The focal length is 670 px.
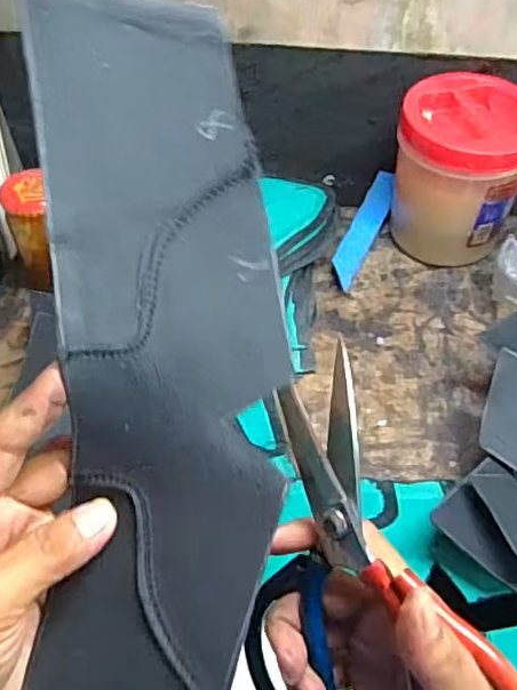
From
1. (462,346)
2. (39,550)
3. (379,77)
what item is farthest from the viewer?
(379,77)

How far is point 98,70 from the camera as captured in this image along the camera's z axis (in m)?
0.251

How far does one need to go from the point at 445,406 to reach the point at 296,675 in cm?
32.9

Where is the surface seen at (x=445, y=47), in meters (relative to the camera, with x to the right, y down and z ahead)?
(0.176, -0.280, 0.637)

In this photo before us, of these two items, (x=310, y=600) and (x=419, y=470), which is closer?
(x=310, y=600)

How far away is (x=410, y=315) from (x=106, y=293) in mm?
428

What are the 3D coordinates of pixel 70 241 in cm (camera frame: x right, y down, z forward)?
(-7.0, -3.9, 24.8)

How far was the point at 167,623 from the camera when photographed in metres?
0.243

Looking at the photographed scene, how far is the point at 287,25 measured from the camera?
2.113 ft

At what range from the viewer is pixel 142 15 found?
0.253m

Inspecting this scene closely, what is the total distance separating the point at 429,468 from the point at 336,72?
40.1 centimetres

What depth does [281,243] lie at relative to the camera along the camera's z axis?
62.7cm

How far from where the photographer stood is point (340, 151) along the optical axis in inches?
28.80

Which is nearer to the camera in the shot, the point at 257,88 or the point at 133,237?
the point at 133,237

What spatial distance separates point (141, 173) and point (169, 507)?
0.421 ft

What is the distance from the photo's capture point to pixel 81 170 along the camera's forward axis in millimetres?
250

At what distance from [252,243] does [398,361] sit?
0.364 m

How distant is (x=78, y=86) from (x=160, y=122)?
0.033 meters

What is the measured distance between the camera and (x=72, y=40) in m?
0.249

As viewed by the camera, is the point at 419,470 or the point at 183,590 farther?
the point at 419,470

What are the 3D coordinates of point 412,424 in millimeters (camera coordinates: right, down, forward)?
(128, 66, 554)

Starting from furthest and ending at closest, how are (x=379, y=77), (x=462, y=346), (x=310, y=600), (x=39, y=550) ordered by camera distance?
(x=379, y=77)
(x=462, y=346)
(x=310, y=600)
(x=39, y=550)

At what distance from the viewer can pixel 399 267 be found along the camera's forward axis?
2.197 feet
